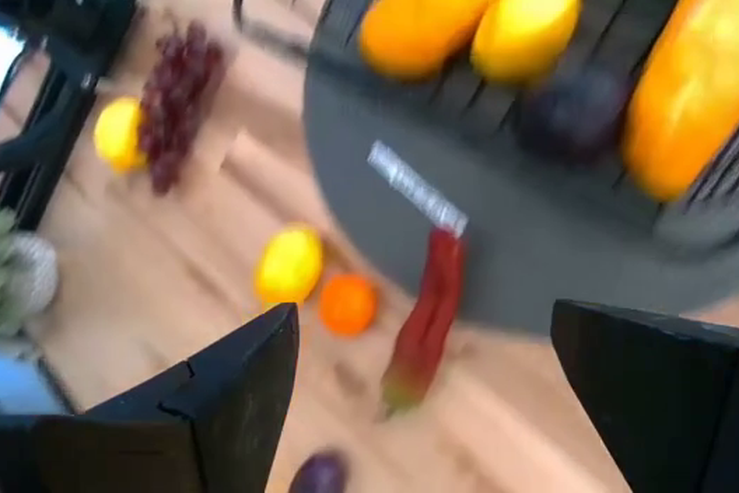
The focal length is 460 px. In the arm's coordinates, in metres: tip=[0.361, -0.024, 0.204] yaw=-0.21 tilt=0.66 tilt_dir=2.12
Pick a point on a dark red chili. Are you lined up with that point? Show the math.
Dark red chili: at (427, 318)
Going straight down, the gripper lands at: (556, 301)
Gap right in the picture ≈ -0.076 m
Gap up in the picture ≈ -0.011 m
Picture right, in the arm's axes = (cos(yaw), sin(yaw)) = (cos(-0.21), sin(-0.21)) = (0.978, -0.208)
Picture up, in the arm's axes = (-sin(yaw), cos(yaw)) = (0.208, 0.978)
Move = gap right * picture right + gap up * picture up = -0.076 * (0.978, -0.208) + (-0.011) * (0.208, 0.978) = (-0.077, 0.005) m
New position = tip + move = (0.361, -0.024) + (-0.077, 0.005) = (0.284, -0.019) m
Length of the move = sqrt((-0.077)^2 + 0.005^2) = 0.077 m
Lined up (within 0.02 m)? 0.077 >= 0.02, so no
